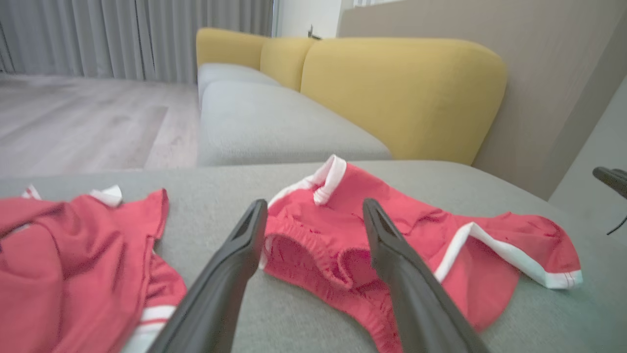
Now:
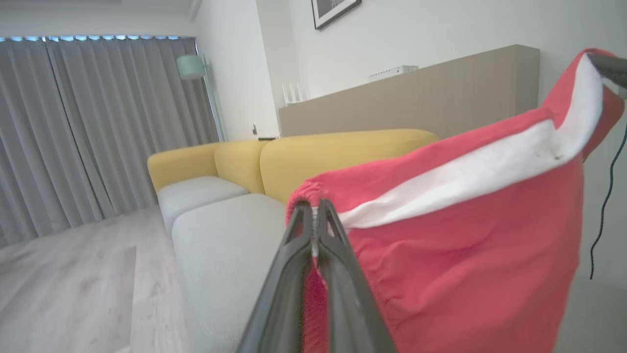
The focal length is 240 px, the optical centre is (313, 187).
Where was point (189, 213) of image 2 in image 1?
[224, 81]
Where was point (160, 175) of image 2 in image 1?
[206, 51]
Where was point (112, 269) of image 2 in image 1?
[142, 117]
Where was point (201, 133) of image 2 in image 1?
[255, 24]
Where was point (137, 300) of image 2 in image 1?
[158, 143]
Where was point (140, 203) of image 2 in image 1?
[181, 78]
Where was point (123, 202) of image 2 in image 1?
[165, 70]
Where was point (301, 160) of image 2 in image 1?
[349, 58]
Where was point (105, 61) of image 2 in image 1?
out of view
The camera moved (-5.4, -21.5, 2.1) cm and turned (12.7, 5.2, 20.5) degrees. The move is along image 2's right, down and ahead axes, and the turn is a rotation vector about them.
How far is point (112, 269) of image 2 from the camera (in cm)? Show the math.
Match in image 1: (142, 117)
Lens distortion: too large to triangulate
Depth ~ 155.0 cm
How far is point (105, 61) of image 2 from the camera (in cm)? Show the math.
Match in image 1: out of view, so can't triangulate
Depth ~ 259.1 cm
